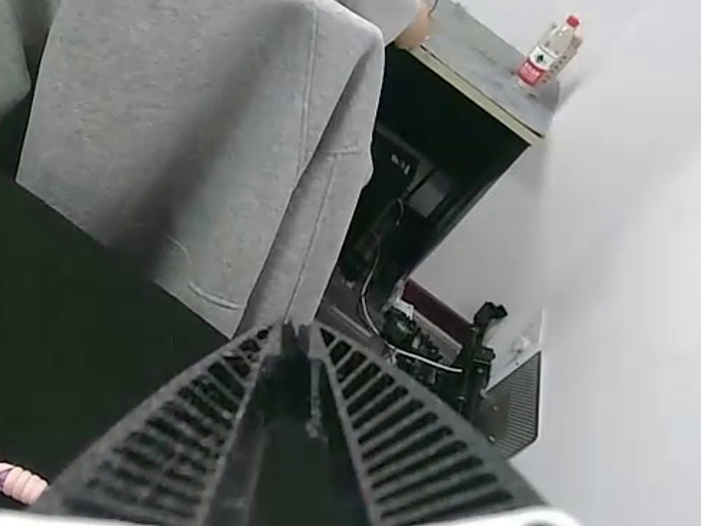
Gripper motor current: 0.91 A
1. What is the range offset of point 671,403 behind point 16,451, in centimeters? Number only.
60.3
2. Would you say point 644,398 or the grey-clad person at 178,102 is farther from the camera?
point 644,398
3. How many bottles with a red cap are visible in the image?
There is one bottle with a red cap.
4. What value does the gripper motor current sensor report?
It reports 0.91 A.
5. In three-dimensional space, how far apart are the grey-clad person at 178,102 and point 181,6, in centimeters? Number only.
9.4
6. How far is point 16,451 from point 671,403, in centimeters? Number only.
91.9
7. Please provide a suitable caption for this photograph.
A gripper points toward a person in grey clothing beside a desk in a white-walled room.
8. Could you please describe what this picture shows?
The picture shows a tilted view past a dark, ribbed gripper of a person dressed in grey, a dark surface, a desk bearing a bottle, and assorted equipment and cables near a white wall.
